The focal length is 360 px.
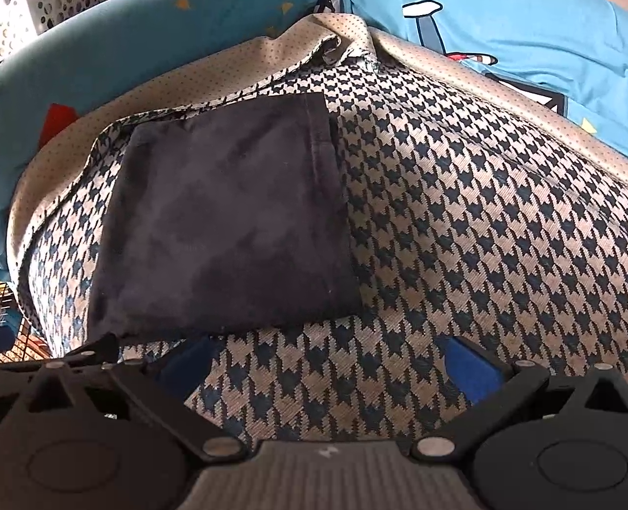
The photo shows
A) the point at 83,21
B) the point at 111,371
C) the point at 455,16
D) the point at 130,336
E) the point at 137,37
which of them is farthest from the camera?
the point at 455,16

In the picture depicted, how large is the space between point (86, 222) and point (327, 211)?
22.5cm

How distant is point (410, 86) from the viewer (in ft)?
1.290

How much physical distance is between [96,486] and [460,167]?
1.055 feet

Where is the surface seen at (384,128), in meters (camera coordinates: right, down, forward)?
(0.067, -0.122, 0.331)

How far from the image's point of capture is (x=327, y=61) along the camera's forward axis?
0.440 metres

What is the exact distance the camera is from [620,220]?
251 millimetres

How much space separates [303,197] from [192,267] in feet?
0.277

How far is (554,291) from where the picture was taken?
22.5 cm

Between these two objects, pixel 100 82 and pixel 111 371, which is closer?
pixel 111 371

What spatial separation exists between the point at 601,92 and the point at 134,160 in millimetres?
486

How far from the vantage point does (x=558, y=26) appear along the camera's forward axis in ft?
0.924

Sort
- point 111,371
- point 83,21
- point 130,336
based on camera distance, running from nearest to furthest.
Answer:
1. point 111,371
2. point 130,336
3. point 83,21

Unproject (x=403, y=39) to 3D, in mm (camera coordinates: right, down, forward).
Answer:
(123, -306, 440)

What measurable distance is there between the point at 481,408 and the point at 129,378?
0.080 meters

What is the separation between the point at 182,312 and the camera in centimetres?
20.9

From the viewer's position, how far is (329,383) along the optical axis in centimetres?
20.0

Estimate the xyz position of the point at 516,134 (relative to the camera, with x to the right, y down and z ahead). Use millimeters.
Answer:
(215, -129, 331)

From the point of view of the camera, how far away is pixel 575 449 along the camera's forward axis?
4.4 centimetres

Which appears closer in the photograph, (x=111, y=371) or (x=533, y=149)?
(x=111, y=371)

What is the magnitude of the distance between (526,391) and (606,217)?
0.922 feet

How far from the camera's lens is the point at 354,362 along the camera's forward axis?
0.682ft

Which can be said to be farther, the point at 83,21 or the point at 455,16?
the point at 455,16
